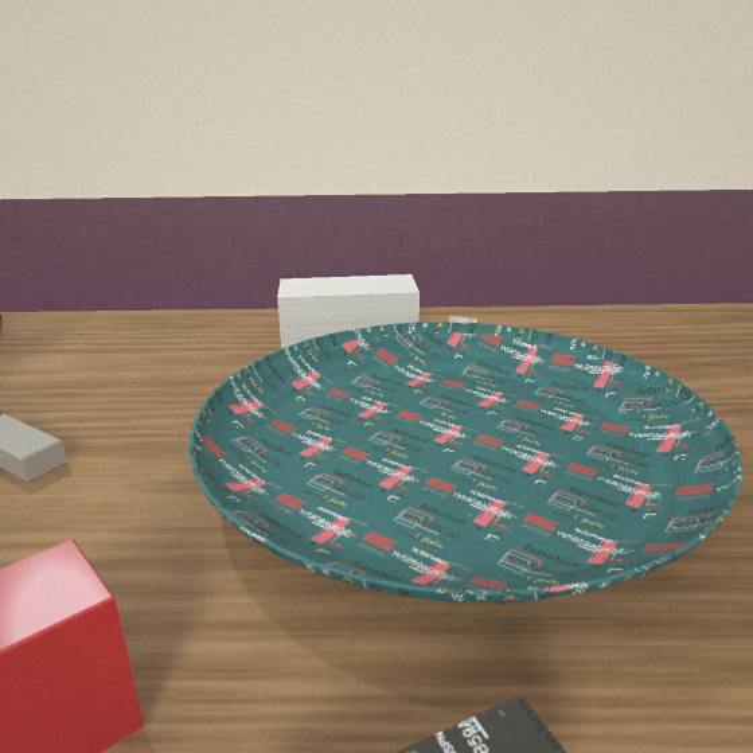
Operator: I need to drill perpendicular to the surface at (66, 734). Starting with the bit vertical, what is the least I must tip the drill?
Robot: 90 degrees.
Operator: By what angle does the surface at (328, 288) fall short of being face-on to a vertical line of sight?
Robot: 0 degrees.
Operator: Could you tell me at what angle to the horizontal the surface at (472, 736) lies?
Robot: 0 degrees.
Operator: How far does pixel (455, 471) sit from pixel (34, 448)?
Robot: 22.3 centimeters.
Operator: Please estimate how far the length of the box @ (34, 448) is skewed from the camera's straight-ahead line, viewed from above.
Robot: 56 degrees.
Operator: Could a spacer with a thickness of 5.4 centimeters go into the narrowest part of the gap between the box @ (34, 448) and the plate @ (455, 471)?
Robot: Yep.
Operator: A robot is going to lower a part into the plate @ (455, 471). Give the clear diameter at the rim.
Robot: 27.0 centimeters.
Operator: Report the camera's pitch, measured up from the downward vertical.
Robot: 65 degrees.
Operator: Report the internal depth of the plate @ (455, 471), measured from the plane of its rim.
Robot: 2.3 centimeters.
